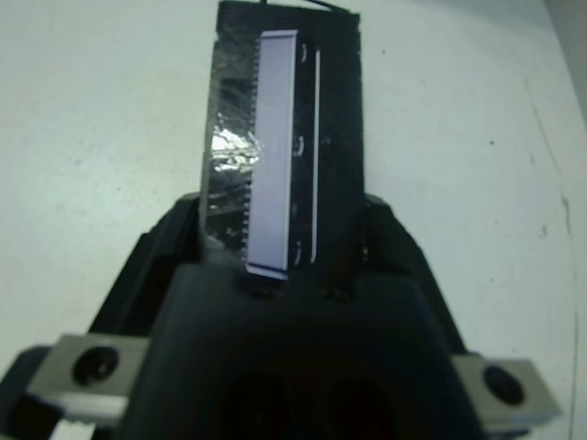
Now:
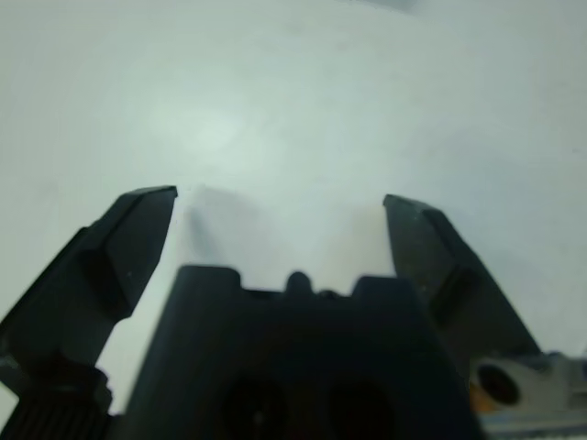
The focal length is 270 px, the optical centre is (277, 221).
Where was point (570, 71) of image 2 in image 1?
[485, 256]
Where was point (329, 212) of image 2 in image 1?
out of view
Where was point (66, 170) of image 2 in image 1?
out of view
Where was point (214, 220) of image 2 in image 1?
out of view
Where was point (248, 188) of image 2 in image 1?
out of view
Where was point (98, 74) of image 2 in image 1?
out of view
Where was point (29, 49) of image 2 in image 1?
out of view
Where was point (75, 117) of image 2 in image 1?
out of view
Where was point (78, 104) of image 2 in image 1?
out of view
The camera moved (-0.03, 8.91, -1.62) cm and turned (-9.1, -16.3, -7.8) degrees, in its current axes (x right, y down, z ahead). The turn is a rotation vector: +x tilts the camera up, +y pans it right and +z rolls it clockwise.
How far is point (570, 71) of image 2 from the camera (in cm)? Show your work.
Match in image 1: (485, 256)
Lens distortion: too large to triangulate
Depth by eye: about 12.4 cm
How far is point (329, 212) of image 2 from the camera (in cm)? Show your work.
Match in image 1: out of view, so can't triangulate
Depth by eye: about 12.1 cm
